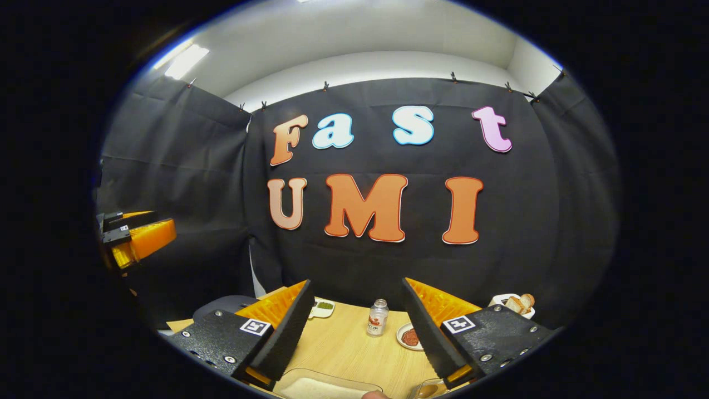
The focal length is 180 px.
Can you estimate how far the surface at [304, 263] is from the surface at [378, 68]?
About 132.6 centimetres.
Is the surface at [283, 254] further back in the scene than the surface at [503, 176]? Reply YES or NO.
YES.
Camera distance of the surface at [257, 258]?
About 97.6 centimetres.
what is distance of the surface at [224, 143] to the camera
About 89.3 centimetres.
